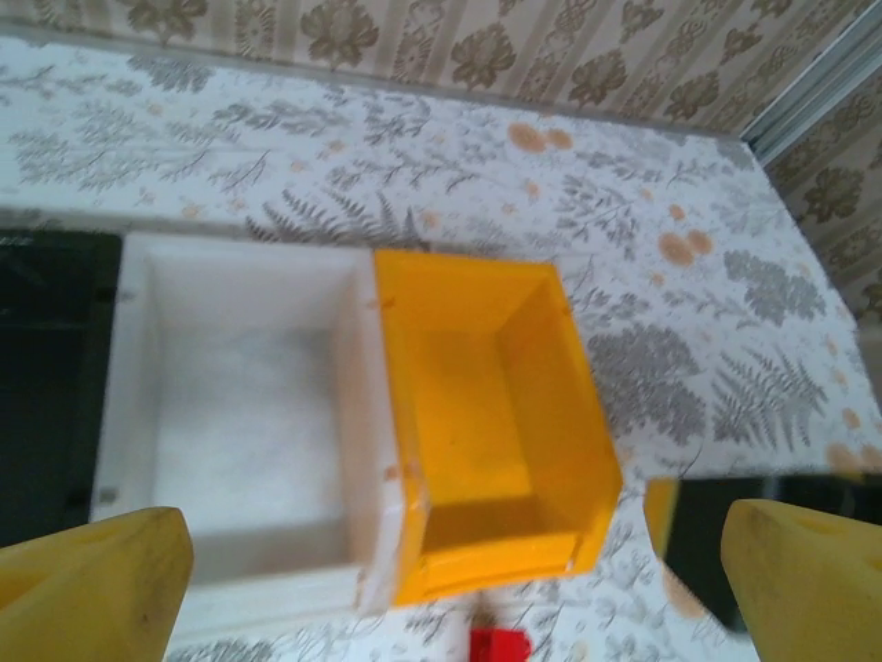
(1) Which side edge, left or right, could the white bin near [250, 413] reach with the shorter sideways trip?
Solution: left
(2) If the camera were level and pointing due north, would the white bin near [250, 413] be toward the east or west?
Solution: west
